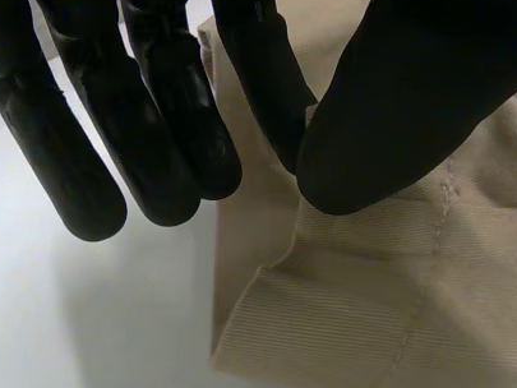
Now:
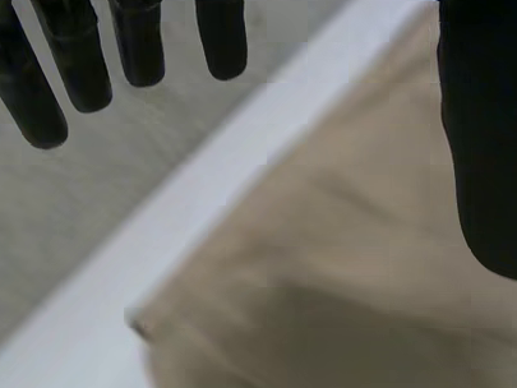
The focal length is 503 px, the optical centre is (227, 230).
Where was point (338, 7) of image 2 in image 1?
out of view
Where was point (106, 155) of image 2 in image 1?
out of view
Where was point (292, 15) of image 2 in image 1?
out of view
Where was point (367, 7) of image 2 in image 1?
out of view
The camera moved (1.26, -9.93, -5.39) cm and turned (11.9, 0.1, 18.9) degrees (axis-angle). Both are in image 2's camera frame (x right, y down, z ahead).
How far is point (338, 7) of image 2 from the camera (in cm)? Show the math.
Same point in image 1: out of view, so can't triangulate
Depth by eye: about 72.8 cm
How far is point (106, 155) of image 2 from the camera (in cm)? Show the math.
Same point in image 1: out of view, so can't triangulate
Depth by eye: about 60.7 cm
